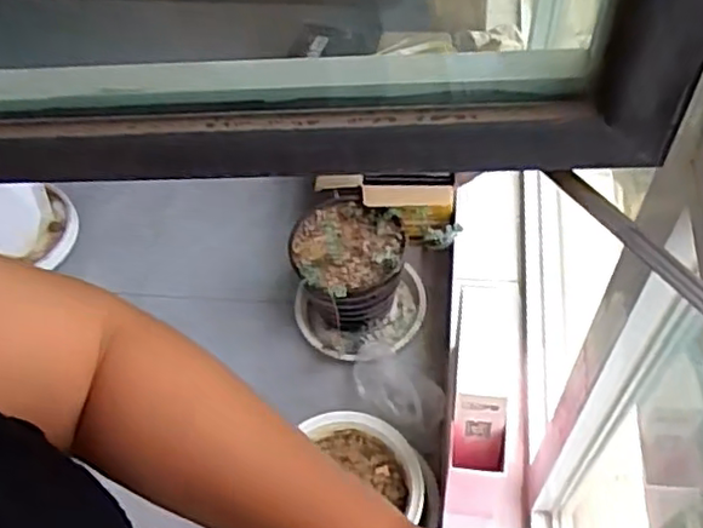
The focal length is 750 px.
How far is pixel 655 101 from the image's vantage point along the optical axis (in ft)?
1.296

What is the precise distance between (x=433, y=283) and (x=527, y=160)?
1.275m

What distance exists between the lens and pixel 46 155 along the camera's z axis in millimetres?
458

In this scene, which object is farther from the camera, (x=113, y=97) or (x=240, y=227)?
(x=240, y=227)

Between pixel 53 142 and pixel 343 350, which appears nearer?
pixel 53 142

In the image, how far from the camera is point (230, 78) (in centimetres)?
45.0

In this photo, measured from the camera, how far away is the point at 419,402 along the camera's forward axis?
1430 mm

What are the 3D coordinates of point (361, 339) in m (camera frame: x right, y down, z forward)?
(0.022, 0.159, 1.569)

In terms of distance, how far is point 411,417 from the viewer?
1446 mm

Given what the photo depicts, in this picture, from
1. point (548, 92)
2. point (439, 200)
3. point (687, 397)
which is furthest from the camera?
point (439, 200)

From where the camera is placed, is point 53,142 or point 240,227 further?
point 240,227

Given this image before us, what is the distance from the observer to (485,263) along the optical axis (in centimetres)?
156.9

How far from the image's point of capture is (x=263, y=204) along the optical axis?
5.851 feet

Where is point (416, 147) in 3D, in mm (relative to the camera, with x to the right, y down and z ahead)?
(37, -67, 432)

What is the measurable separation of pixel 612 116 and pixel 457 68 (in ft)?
0.297

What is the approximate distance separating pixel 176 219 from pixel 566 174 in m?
1.500

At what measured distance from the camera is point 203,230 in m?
1.833

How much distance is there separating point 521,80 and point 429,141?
0.202 feet

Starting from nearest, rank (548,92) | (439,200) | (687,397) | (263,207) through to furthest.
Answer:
1. (548,92)
2. (687,397)
3. (439,200)
4. (263,207)

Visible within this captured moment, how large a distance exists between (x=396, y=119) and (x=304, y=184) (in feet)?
4.191

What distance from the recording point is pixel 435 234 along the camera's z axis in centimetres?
148.8

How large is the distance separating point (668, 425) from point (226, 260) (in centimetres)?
110.6

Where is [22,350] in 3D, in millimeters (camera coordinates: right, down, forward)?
(-156, 41, 354)
